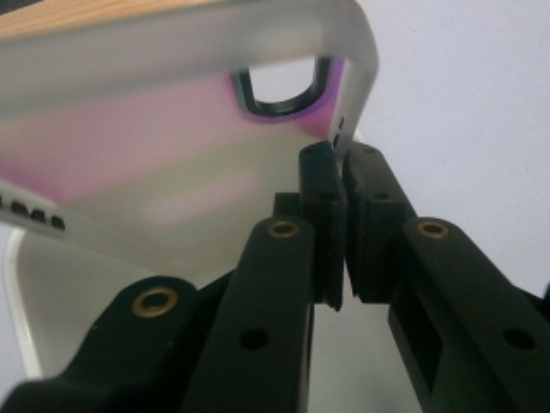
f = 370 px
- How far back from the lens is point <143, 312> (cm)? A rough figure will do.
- roughly 6 centimetres
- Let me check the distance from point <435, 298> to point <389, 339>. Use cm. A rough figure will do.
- roughly 12 centimetres
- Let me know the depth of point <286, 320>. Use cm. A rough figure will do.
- roughly 6 centimetres
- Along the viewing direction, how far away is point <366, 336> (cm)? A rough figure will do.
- roughly 17 centimetres
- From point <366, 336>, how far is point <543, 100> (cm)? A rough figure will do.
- roughly 17 centimetres
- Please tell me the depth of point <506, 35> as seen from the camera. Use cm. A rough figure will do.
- roughly 21 centimetres
